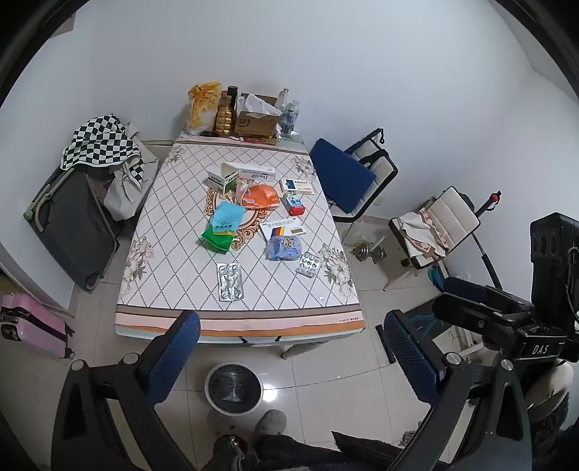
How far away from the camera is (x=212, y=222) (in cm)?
62.2

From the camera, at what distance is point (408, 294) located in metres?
1.729

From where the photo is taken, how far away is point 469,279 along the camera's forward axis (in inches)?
65.41

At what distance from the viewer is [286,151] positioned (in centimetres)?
103.7

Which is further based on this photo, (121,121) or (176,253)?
(121,121)

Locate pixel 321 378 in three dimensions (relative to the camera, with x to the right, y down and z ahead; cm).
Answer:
(17.0, 75.3, 111.2)

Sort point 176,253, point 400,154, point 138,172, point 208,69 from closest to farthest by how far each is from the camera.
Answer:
point 176,253 → point 208,69 → point 138,172 → point 400,154

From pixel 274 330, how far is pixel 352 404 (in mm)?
989

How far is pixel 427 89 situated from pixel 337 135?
28.36 inches

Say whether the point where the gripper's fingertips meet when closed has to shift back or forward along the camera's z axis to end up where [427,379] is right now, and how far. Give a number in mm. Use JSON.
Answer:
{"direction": "back", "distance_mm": 66}

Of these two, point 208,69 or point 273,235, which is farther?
point 208,69

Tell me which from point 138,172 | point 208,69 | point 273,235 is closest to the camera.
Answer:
point 273,235

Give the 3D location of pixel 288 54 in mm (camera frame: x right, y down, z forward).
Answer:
(-12, -960, 808)

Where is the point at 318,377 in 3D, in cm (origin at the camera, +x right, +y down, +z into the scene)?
(15.3, 74.8, 111.0)

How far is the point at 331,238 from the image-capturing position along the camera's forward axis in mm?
763

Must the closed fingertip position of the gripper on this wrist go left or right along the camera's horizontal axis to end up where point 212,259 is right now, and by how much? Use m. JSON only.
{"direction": "left", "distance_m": 0.217}

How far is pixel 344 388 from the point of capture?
110.2 centimetres

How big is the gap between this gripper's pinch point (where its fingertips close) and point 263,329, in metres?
0.424

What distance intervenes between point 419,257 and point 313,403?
115.1 centimetres

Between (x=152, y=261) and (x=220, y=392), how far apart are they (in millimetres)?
739

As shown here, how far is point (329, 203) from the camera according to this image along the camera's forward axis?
1.377 metres

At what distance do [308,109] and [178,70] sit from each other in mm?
769

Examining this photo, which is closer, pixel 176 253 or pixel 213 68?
pixel 176 253

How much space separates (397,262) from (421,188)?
726mm

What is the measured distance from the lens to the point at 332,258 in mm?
711

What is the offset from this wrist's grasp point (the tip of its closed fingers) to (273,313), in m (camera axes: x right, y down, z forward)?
(-0.045, 0.134, 0.417)

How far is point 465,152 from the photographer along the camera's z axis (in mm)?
1366
